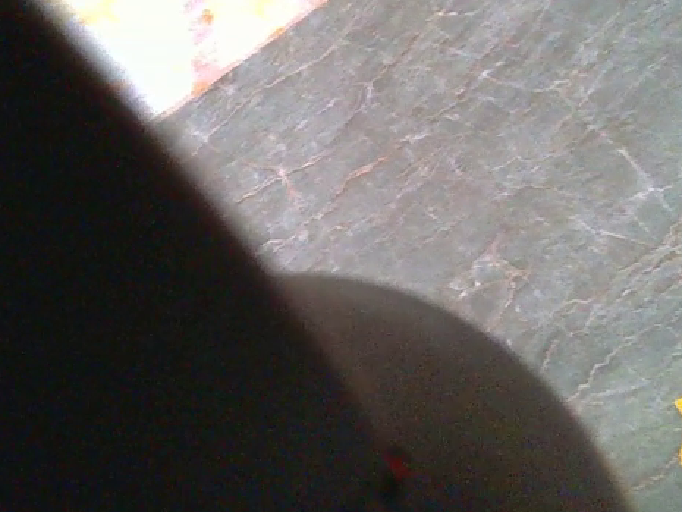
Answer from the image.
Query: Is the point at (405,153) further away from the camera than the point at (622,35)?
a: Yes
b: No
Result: a
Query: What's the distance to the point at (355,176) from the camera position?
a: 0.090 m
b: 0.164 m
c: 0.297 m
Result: c
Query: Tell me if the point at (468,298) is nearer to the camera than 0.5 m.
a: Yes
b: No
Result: a
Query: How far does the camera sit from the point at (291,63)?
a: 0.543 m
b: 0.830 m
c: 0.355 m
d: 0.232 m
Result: c
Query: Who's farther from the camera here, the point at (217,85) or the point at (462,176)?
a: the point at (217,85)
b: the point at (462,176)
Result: a
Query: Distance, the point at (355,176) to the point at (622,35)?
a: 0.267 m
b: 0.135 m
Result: b
